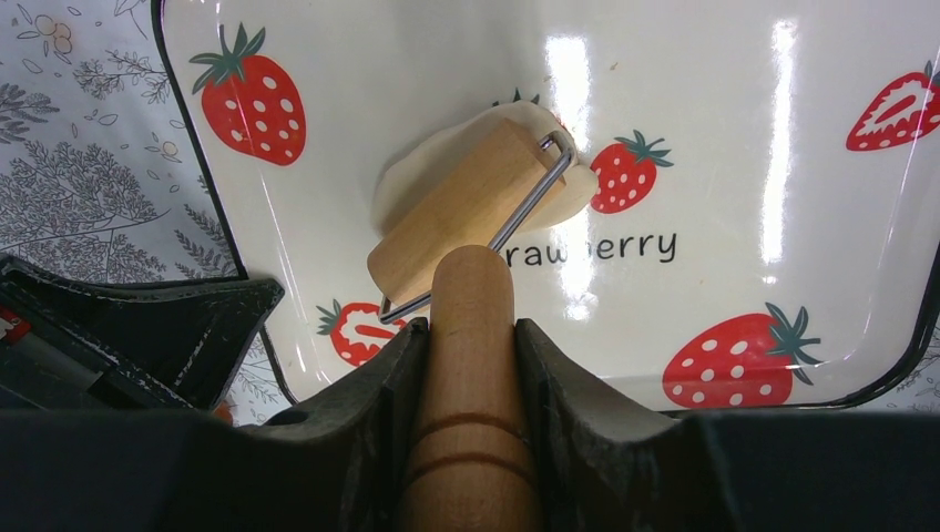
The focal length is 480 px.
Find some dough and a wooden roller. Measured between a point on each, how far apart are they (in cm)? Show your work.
Dough: at (416, 174), depth ≈ 23.8 cm
Wooden roller: at (458, 216), depth ≈ 21.8 cm
Offset across the image ≈ 3.2 cm
Depth offset = 23.8 − 21.8 = 2.0 cm
Total distance = √(offset across the image² + depth offset²) = √(3.2² + 2.0²) = 3.8 cm
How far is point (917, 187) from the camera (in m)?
0.23
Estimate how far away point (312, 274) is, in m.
0.27
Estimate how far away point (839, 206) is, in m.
0.23
